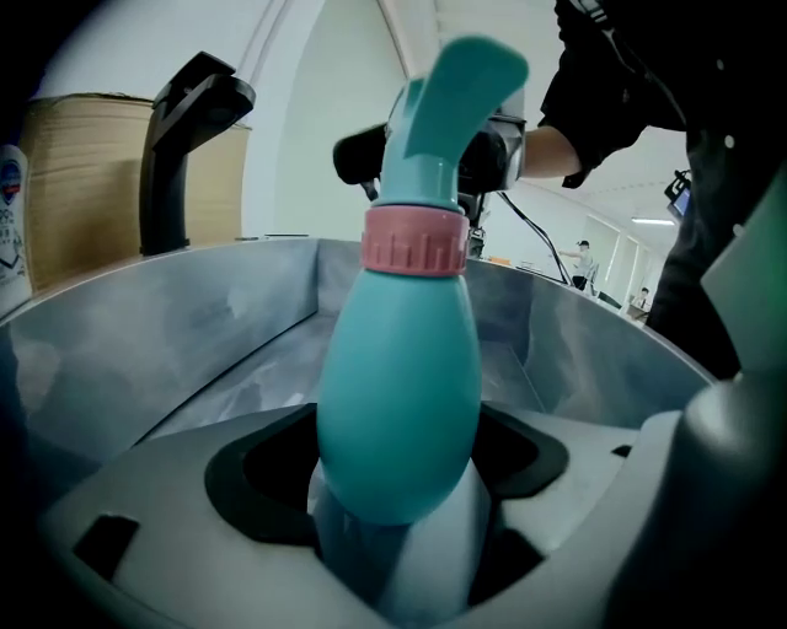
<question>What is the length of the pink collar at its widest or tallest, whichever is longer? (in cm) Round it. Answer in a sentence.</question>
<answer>The estimate for the length of the pink collar is 4 centimeters.</answer>
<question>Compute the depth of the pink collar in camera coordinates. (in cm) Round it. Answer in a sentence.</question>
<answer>The camera is separated from the pink collar by 7 centimeters.</answer>
